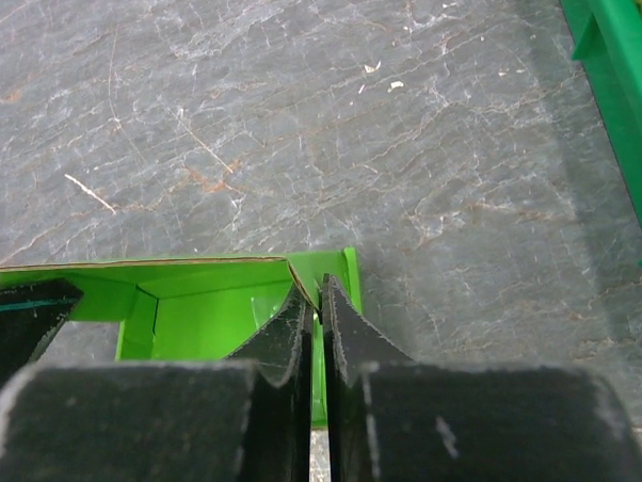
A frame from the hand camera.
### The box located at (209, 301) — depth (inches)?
9.3 in.

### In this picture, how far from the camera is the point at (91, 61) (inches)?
14.6 in.

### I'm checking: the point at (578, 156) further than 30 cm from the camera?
No.

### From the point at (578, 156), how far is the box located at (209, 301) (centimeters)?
21.8 cm.

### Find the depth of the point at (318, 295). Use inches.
5.0 in.

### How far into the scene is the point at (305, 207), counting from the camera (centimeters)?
25.2 cm.

